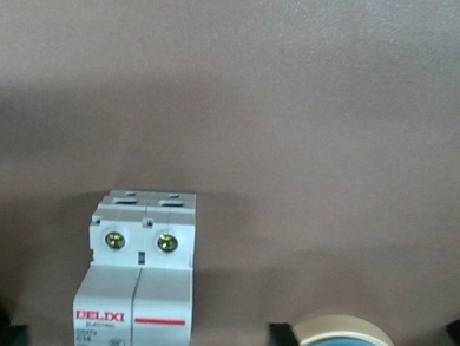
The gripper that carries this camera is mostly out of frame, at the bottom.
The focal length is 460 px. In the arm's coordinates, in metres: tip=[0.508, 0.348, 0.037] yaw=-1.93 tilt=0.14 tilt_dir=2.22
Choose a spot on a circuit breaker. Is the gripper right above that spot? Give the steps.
Circuit breaker: pixel (138, 311)
Spot straight below the gripper: (148, 337)
Gap right in the image ≈ 0.000 m
Gap up in the image ≈ 0.025 m
Image right, in the arm's axes = (cos(yaw), sin(yaw)) = (cos(-1.93), sin(-1.93)) = (-0.352, -0.936)
Image up, in the arm's axes = (-sin(yaw), cos(yaw)) = (0.936, -0.352)
Move = gap right × image right + gap up × image up = 0.000 × (-0.352, -0.936) + 0.025 × (0.936, -0.352) = (0.023, -0.009) m
Target = tip + move = (0.508, 0.348) + (0.023, -0.009) = (0.531, 0.339) m
Distance to move = √(0.023² + (-0.009)²) = 0.025 m
Lined up (within 0.02 m)? 0.025 ≥ 0.02, so no
